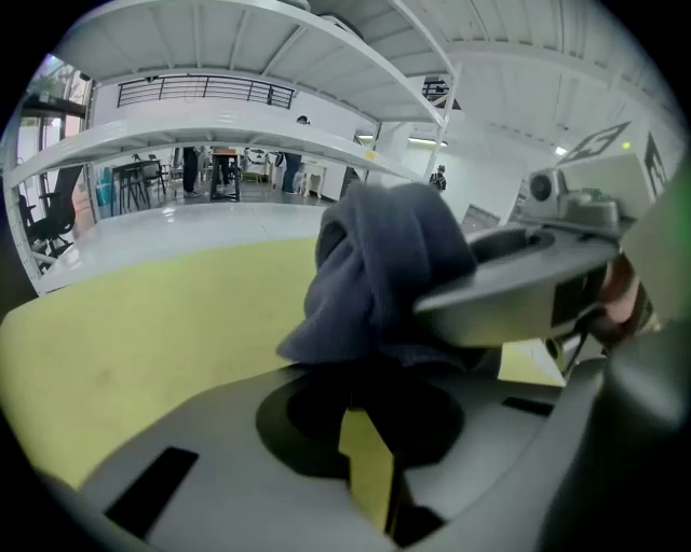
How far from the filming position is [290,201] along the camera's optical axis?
2.985 m

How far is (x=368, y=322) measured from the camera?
0.087 metres

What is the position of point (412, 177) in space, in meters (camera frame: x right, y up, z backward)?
(0.401, 0.605, -0.875)

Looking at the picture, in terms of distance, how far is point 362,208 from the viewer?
0.248 feet

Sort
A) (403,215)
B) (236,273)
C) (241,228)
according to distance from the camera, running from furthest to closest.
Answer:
1. (241,228)
2. (236,273)
3. (403,215)

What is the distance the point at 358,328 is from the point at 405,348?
0.098 ft

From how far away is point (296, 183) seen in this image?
3.407 m

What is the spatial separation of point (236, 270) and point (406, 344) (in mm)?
217

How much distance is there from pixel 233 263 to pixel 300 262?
0.325 ft

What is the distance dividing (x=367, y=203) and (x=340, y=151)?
2.219 feet

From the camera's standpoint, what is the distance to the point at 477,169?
3069 millimetres

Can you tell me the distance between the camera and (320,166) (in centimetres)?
323.9

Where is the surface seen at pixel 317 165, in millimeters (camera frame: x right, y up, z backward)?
(-663, 2472, -3217)

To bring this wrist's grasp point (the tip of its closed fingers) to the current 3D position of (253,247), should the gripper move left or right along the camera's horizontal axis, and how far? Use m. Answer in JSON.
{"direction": "left", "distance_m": 0.163}

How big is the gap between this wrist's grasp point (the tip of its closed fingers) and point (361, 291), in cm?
5.1

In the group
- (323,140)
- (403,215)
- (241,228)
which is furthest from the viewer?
(241,228)

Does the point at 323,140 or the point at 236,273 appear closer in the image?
the point at 236,273

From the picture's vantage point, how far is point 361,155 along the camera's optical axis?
596mm

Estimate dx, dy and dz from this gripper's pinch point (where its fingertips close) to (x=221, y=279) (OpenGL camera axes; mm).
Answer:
(-164, 48, -64)

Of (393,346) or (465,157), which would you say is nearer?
(393,346)

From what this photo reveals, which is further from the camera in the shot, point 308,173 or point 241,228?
point 308,173

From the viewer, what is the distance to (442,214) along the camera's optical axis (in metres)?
0.073

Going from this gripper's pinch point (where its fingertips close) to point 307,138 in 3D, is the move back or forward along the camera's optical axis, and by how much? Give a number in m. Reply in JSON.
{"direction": "forward", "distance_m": 0.330}

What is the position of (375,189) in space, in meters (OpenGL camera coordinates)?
(0.014, 0.045, -0.078)

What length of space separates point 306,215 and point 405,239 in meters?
0.993

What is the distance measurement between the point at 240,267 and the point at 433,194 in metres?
0.232

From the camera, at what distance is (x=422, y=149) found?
12.186 ft
